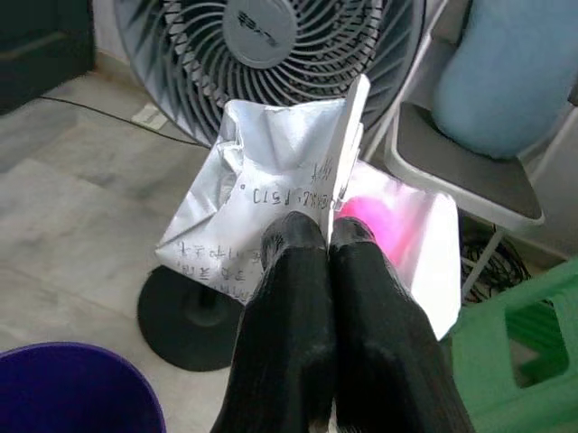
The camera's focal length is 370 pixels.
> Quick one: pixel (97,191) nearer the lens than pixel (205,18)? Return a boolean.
False
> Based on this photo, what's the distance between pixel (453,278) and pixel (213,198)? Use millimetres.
85
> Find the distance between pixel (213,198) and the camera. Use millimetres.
133
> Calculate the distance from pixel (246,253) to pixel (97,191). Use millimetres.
968
